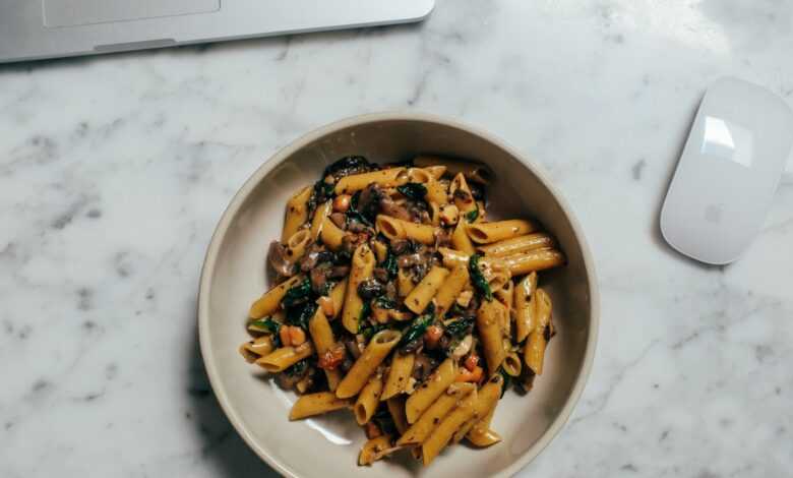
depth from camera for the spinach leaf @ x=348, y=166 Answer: 687 mm from the camera.
